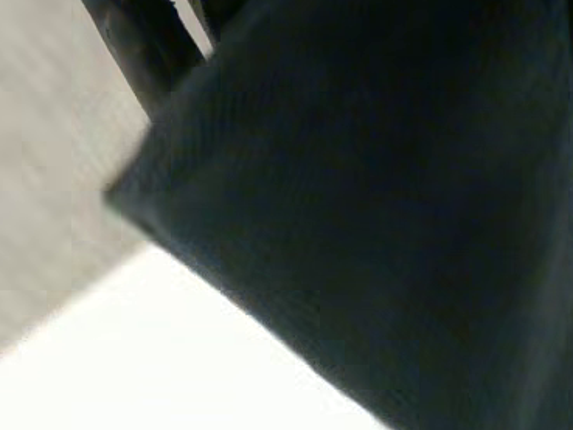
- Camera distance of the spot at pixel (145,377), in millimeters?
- about 540 mm
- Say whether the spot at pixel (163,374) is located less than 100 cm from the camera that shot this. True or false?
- true
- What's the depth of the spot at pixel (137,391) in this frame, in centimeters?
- about 53.1 cm
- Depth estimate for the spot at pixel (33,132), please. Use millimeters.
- about 640 mm
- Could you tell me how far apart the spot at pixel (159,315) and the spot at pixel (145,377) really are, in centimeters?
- about 7.1 cm
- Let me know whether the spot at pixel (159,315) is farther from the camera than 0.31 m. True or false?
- true
